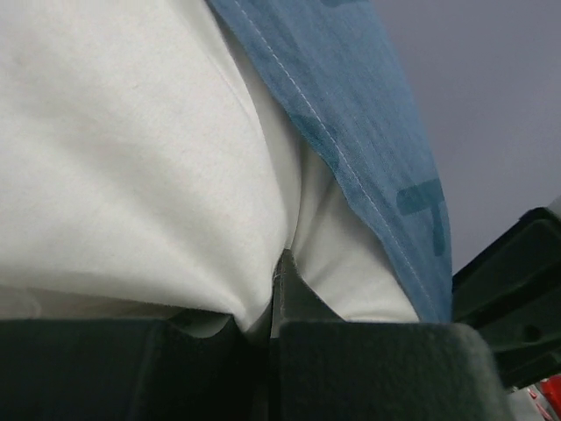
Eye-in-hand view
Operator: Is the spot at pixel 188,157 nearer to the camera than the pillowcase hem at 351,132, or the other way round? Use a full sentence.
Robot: Between the pillowcase hem at 351,132 and the spot at pixel 188,157, the one that comes first in depth is the spot at pixel 188,157.
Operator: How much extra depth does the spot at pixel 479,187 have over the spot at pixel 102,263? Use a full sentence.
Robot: Behind the spot at pixel 102,263, at a greater camera distance, sits the spot at pixel 479,187, by 605 mm.
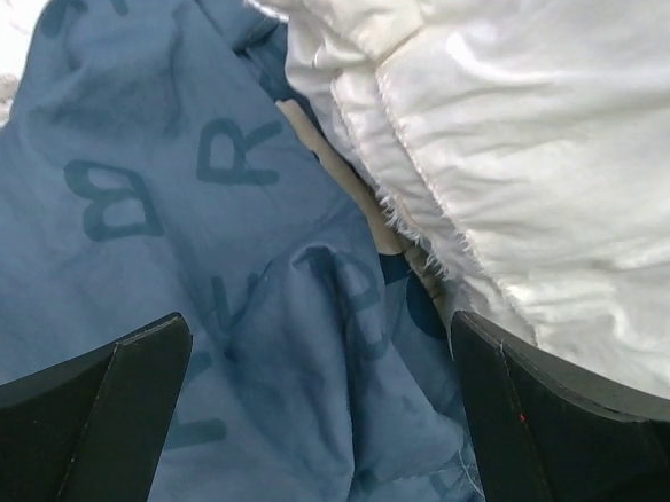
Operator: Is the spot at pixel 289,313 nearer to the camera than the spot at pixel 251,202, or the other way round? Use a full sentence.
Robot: Between the spot at pixel 251,202 and the spot at pixel 289,313, the one that comes first in depth is the spot at pixel 289,313.
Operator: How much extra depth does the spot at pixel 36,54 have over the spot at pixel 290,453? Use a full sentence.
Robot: Behind the spot at pixel 290,453, at a greater camera distance, sits the spot at pixel 36,54, by 60 mm.
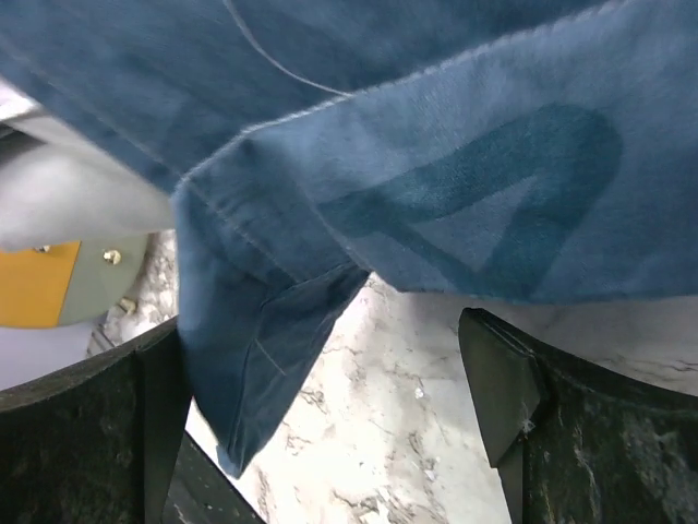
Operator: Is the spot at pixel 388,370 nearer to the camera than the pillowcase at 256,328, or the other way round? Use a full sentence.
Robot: Between the pillowcase at 256,328 and the spot at pixel 388,370, the one that comes first in depth is the pillowcase at 256,328.
